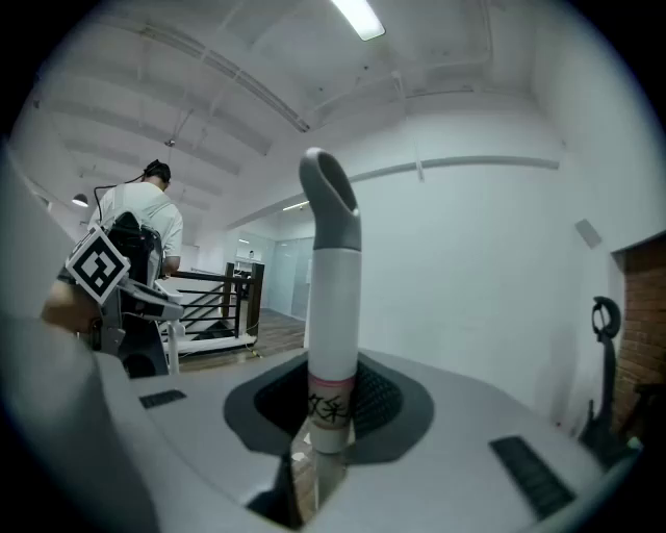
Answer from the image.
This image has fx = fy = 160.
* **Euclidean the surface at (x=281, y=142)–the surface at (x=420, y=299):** 325.0 centimetres
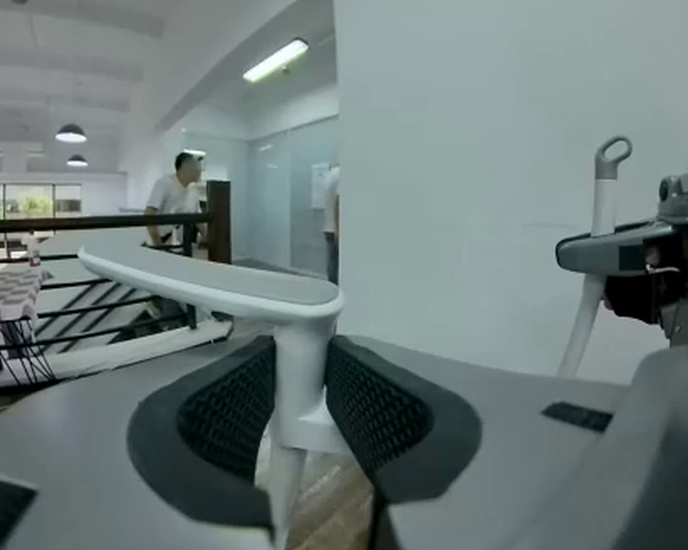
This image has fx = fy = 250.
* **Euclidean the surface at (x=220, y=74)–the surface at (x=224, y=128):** 273.6 centimetres
